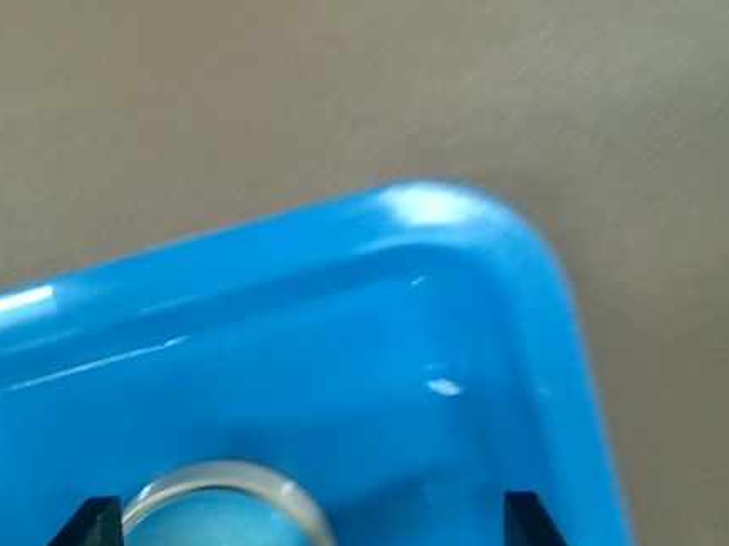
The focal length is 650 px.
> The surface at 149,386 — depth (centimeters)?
Approximately 17.9 cm.
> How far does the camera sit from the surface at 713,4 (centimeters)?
18.4 cm or so.
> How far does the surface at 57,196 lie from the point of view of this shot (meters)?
I'd estimate 0.176 m.
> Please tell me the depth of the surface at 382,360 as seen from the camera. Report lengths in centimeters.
18.3 cm.
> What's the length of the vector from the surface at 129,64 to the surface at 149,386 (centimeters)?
Close to 8.9 cm.
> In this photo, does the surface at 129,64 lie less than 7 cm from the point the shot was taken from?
no
